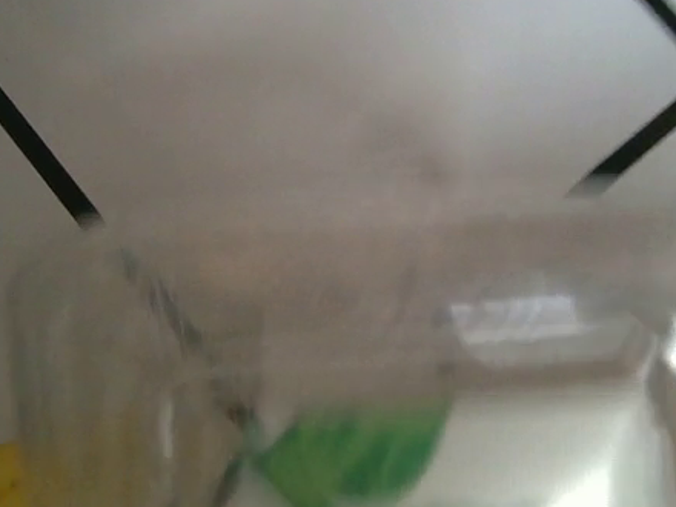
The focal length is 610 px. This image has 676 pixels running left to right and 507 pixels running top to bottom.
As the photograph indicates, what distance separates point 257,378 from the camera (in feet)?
0.33

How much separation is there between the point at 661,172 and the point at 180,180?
0.08 metres

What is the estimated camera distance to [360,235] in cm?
10.2

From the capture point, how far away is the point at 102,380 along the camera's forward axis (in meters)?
0.10

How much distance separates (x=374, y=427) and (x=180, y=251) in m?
0.04

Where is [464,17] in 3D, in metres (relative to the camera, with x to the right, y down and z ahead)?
(0.022, -0.041, 0.103)

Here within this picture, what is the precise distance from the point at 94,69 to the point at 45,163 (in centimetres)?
1.8

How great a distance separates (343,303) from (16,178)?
0.195 feet

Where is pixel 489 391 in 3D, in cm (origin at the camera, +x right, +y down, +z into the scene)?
(2.4, 2.2, 9.8)

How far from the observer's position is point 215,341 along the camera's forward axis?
102 millimetres

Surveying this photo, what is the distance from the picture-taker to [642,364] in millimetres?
100

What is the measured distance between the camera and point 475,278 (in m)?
0.10

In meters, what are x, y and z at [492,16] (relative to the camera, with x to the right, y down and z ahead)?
(0.027, -0.041, 0.103)

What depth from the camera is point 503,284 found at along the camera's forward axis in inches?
4.01

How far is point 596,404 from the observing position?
0.10 metres

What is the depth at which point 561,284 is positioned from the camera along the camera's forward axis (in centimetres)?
10.2

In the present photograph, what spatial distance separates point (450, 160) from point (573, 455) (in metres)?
0.05
